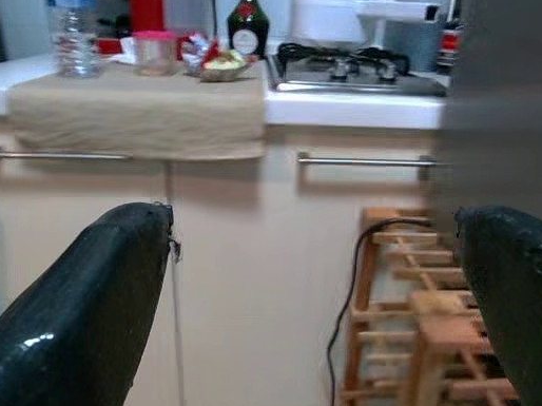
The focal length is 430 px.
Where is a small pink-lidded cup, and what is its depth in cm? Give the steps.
Location: (154, 45)
Edges: (136, 53), (176, 53)
Apparent size = 176 − 136 = 40 px
Real size ≈ 6.2 cm
Distance from the camera = focal length × real size / apparent size = 430 × 6.2 / 40 = 66.7 cm
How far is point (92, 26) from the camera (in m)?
0.629
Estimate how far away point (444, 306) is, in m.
0.440
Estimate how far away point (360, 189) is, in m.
0.635
